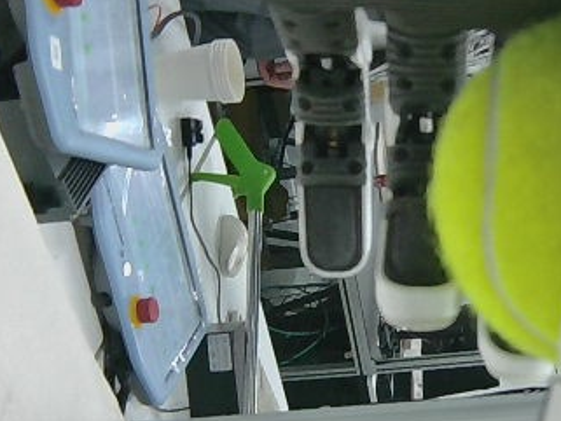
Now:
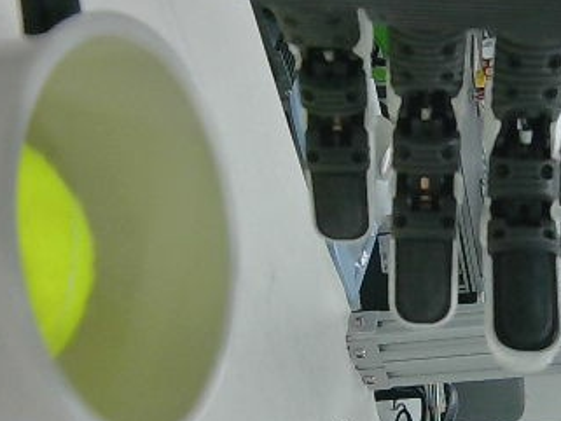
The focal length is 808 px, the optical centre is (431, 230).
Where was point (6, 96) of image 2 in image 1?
out of view
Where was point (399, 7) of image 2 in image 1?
on the gripper
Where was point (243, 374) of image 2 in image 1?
out of view
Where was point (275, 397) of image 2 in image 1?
out of view
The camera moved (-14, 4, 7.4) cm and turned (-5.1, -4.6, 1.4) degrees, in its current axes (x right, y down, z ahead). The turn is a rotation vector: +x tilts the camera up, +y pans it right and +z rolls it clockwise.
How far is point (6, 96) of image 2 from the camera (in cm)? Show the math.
Same point in image 1: out of view, so can't triangulate
Depth ≈ 12.7 cm
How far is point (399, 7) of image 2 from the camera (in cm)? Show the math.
Same point in image 1: it moves with the camera, so can't triangulate
Depth ≈ 9.2 cm
